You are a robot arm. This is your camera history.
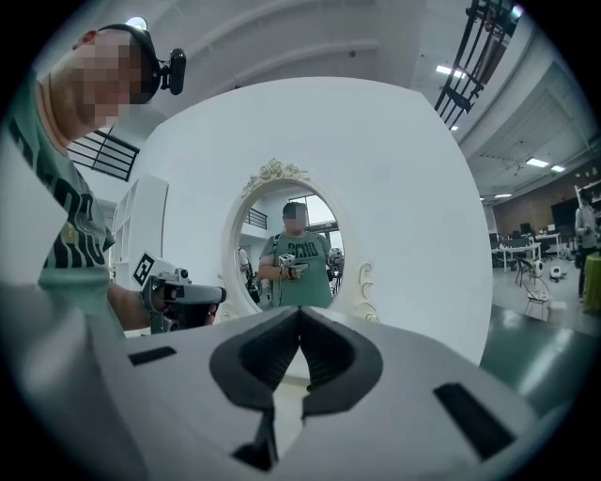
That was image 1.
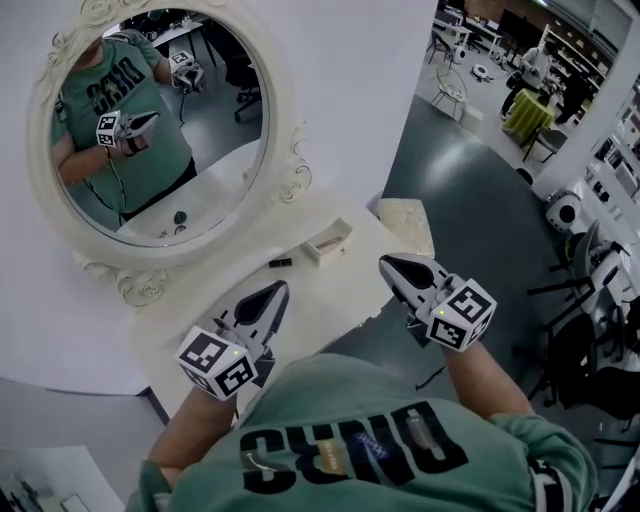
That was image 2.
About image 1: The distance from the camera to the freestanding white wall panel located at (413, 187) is 16.1 in.
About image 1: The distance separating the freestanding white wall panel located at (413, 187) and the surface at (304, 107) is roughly 24.1 in.
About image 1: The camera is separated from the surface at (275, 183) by 21.7 in.
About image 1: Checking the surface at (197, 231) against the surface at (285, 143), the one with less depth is the surface at (285, 143).
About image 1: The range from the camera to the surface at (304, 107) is 21.6 in.
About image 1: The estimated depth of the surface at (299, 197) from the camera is 21.5 in.
